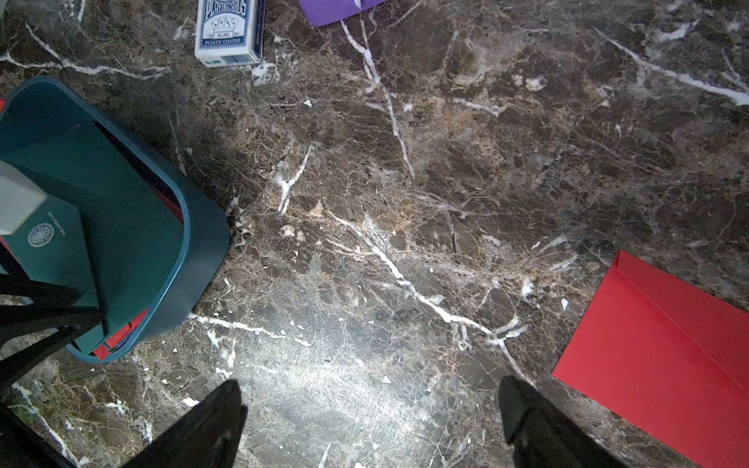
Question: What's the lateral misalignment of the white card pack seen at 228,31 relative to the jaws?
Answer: 0.146 meters to the left

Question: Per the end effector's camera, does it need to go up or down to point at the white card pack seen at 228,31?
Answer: Up

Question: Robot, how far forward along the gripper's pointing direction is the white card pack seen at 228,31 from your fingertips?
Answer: Roughly 0.259 meters

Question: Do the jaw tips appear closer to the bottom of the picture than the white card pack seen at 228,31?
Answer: Yes

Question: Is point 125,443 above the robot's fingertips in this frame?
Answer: No

